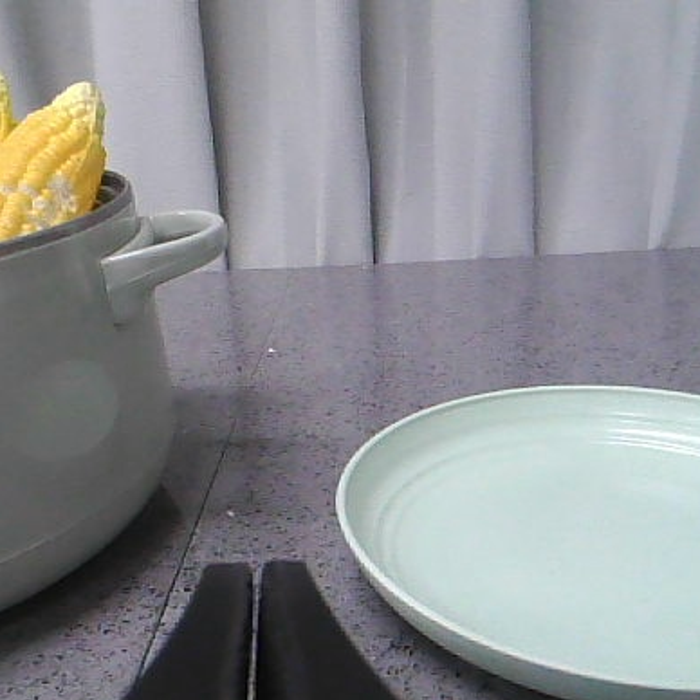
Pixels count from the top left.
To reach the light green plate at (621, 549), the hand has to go right.
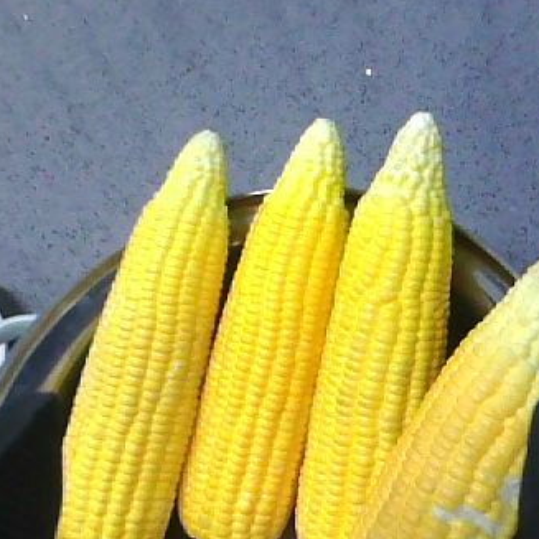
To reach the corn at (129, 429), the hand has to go left.
